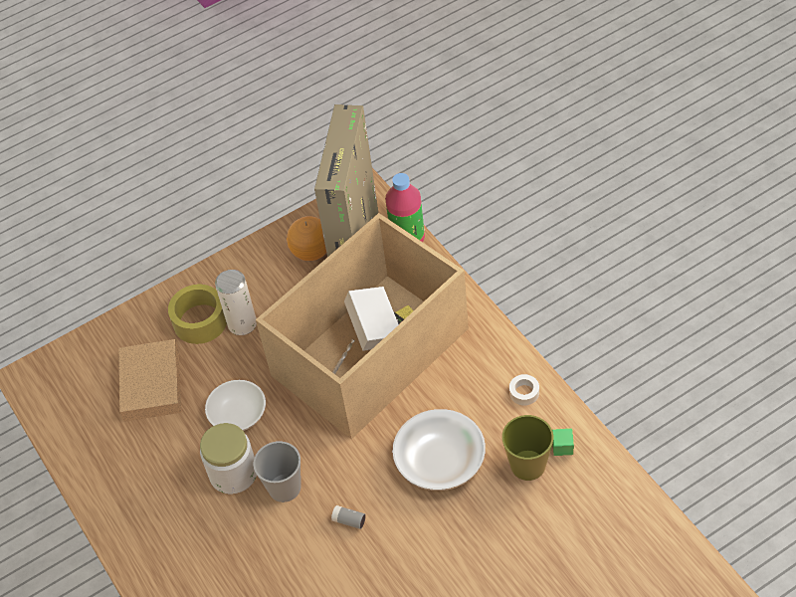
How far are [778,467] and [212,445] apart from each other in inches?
62.54

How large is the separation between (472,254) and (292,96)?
81.7 centimetres

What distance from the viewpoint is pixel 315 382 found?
2.349 metres

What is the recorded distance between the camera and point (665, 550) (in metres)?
2.236

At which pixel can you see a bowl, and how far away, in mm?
[439,450], 2375 mm

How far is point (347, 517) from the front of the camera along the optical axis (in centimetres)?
229.0

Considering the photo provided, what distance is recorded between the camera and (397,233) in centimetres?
246.0

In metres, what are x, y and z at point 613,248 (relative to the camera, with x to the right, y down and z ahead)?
(0.573, -0.134, 3.761)

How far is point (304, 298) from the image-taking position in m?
2.430

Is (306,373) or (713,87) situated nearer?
(306,373)

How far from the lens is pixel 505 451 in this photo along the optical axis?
228.1 cm

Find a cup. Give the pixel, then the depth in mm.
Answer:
[279,470], 2362 mm

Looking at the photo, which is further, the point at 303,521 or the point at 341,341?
the point at 341,341

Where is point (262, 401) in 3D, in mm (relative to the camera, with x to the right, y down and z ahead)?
(-234, 178, 2442)

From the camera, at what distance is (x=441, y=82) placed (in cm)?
418.5

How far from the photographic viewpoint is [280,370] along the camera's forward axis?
2443 mm

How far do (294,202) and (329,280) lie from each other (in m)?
1.520

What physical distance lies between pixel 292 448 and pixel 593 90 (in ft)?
6.987
